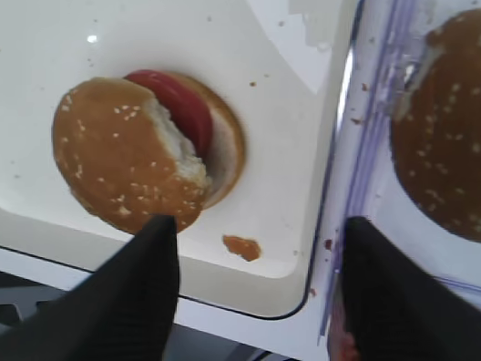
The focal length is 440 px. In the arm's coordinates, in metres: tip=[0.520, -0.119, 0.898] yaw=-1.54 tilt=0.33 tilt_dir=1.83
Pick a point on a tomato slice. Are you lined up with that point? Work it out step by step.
Tomato slice: at (172, 101)
Where the gripper would land: (335, 93)
Error right in the image ≈ -0.077 m
Error up in the image ≈ -0.005 m
Image right, in the arm's axes = (cos(yaw), sin(yaw)) = (cos(-1.54), sin(-1.54)) = (0.031, -1.000)
Image up, in the arm's axes = (-sin(yaw), cos(yaw)) = (1.000, 0.031)
Move = error right × image right + error up × image up = -0.077 × (0.031, -1.000) + (-0.005) × (1.000, 0.031) = (-0.007, 0.077) m
Target = tip + move = (0.520, -0.119) + (-0.007, 0.077) = (0.513, -0.042) m
Distance to move = √((-0.007)² + 0.077²) = 0.077 m
Lined up (within 0.02 m)? 0.077 ≥ 0.02, so no
